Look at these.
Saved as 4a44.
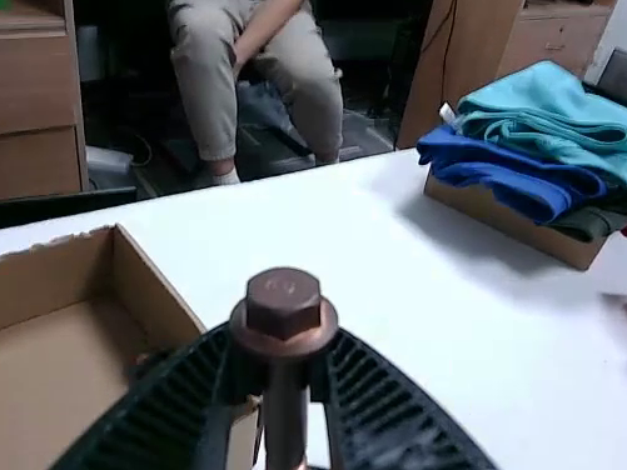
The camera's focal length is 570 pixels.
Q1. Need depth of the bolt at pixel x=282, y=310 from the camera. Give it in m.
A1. 0.109 metres

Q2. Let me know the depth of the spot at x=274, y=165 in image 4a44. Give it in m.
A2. 1.642 metres

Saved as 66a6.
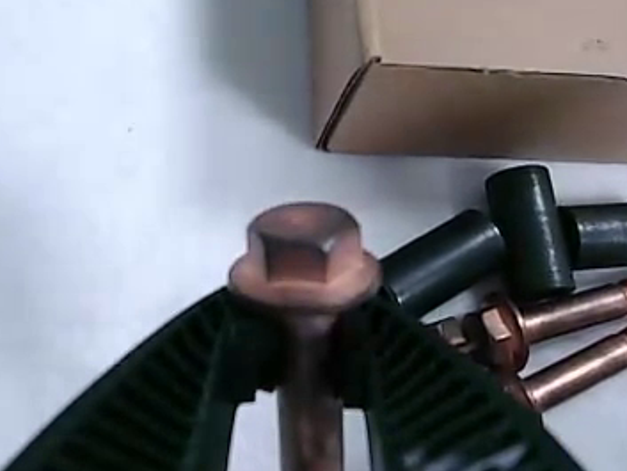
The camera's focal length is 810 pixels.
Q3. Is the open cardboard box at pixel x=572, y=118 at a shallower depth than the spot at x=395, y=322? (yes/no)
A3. no

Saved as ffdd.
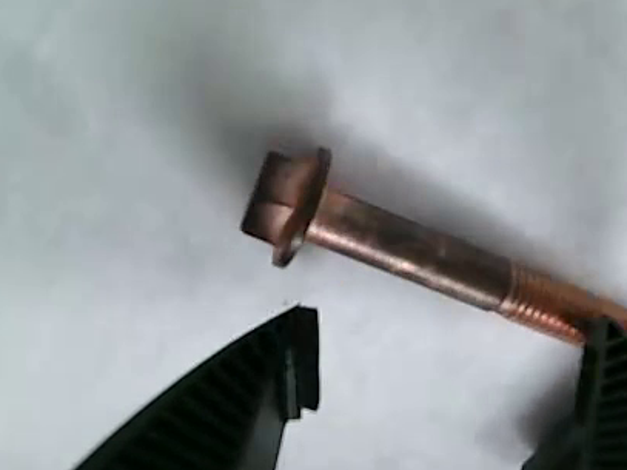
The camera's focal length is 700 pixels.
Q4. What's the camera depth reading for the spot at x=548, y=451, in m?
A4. 0.147 metres

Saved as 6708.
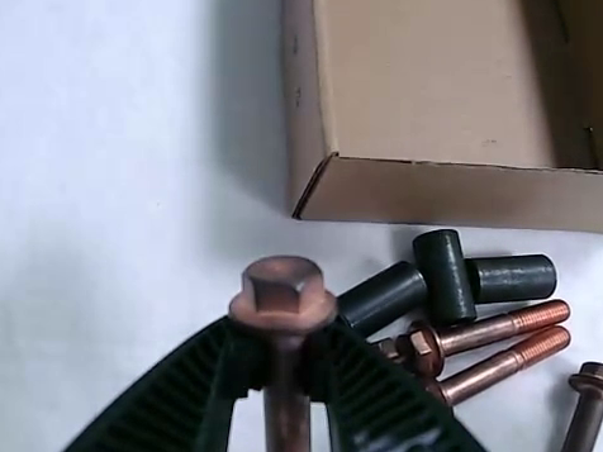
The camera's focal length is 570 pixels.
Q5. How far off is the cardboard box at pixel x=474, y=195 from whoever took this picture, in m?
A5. 0.211 metres

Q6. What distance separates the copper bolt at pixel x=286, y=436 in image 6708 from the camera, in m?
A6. 0.123 metres

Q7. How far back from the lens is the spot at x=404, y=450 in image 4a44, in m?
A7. 0.086 metres

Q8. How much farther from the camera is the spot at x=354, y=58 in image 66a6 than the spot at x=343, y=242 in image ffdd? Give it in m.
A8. 0.059 metres

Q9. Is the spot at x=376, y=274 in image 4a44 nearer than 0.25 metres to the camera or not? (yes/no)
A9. no

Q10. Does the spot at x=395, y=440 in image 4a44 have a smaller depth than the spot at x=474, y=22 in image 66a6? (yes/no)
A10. yes

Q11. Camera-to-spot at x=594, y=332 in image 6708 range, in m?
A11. 0.237 metres

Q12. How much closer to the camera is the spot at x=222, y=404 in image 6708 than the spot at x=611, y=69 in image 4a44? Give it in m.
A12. 2.204 metres

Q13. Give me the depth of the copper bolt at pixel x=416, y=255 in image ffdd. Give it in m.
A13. 0.125 metres

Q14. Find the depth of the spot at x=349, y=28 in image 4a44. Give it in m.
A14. 2.137 metres

